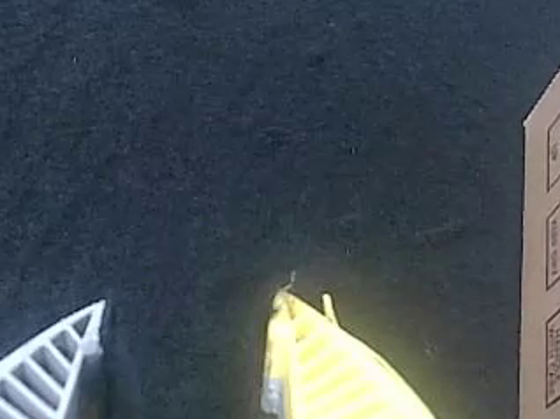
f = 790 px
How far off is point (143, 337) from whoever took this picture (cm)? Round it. 17 cm
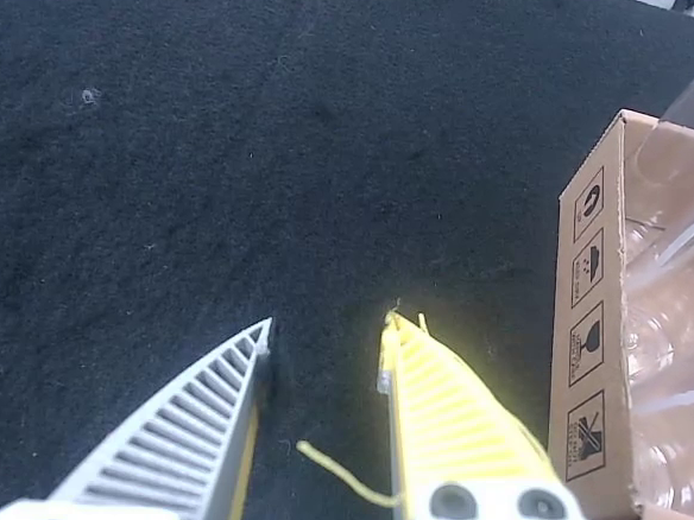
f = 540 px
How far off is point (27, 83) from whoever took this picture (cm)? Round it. 24 cm
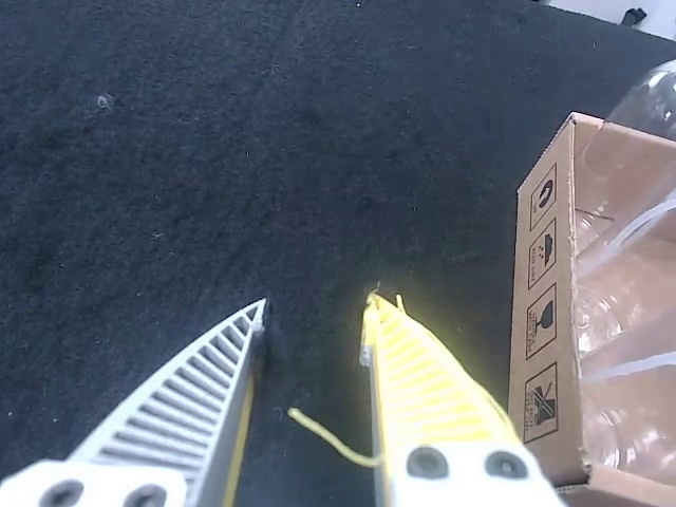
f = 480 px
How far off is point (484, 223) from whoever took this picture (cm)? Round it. 21 cm
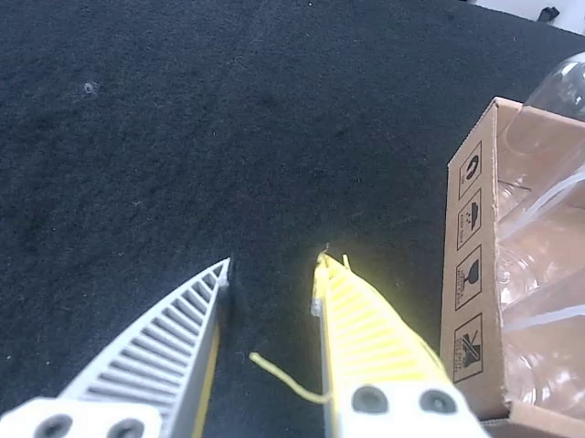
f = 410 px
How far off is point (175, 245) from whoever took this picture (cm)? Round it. 18 cm
